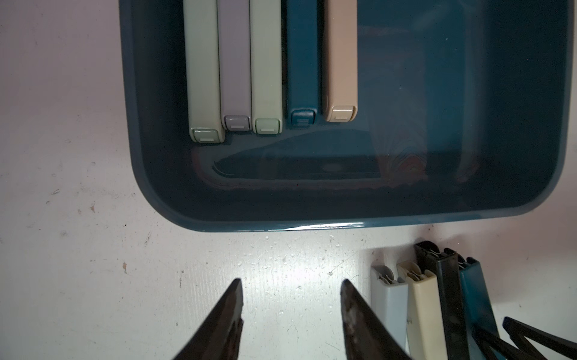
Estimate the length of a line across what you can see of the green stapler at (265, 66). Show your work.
True size ≈ 2.7 cm
Edge pixels: (251, 67), (281, 66)
Apparent size = √((281 − 251)² + (67 − 66)²) = 30 px
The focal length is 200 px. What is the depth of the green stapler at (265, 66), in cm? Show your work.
Distance from the camera = focal length × true size ÷ apparent size = 200 × 2.7 ÷ 30 = 18.0 cm
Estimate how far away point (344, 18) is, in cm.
18.4
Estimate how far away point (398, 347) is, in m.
0.060
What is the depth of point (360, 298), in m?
0.081
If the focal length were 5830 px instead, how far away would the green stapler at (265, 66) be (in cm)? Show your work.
Distance from the camera = focal length × true size ÷ apparent size = 5830 × 2.7 ÷ 30 = 524.7 cm
